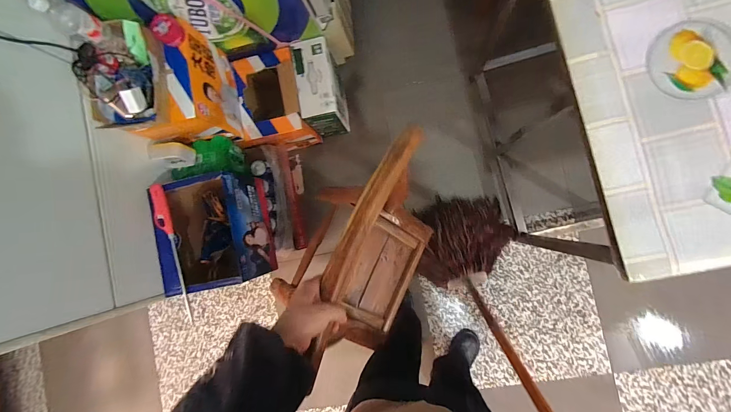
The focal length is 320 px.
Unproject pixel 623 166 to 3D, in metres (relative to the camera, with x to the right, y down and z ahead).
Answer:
(0.428, -0.066, 0.528)

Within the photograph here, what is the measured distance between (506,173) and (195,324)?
1.370 m

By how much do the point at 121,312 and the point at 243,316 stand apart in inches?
22.93

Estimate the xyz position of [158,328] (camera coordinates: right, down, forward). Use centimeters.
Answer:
(-87.1, 51.5, 133.7)

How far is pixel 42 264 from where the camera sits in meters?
0.627

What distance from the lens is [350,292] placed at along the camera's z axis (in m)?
0.839

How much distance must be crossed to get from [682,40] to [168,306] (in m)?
1.732

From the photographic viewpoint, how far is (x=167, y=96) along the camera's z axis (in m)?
0.838

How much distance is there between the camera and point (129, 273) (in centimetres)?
80.1

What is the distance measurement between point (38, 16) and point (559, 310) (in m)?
1.683

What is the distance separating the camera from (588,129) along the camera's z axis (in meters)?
0.543

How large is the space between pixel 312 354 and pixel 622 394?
1.242m

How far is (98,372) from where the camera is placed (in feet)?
5.044

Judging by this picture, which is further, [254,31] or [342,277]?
[254,31]

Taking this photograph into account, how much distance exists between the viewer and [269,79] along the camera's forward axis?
132.9cm

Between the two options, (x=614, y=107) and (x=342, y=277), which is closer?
(x=342, y=277)

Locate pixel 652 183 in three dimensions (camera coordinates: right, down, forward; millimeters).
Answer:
(472, -38, 523)

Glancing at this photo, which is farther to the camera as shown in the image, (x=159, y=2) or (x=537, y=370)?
(x=537, y=370)

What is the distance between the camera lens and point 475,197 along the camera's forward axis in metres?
1.182

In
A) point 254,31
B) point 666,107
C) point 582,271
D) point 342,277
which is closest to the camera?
point 342,277

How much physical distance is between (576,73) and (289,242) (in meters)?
0.927

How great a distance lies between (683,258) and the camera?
0.512 metres

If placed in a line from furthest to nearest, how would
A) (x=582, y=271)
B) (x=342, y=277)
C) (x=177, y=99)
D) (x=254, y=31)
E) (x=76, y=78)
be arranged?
(x=582, y=271)
(x=254, y=31)
(x=177, y=99)
(x=76, y=78)
(x=342, y=277)
